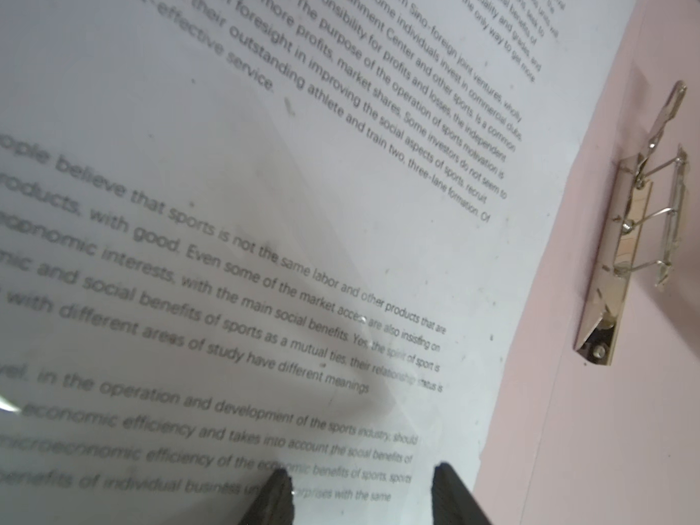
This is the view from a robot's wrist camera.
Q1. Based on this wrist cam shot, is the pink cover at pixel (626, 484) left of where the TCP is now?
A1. No

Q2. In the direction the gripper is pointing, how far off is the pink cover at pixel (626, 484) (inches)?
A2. Around 2.5 in

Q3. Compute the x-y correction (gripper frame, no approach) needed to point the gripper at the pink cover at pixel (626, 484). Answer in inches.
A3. 6.0 in to the right; 3.6 in down

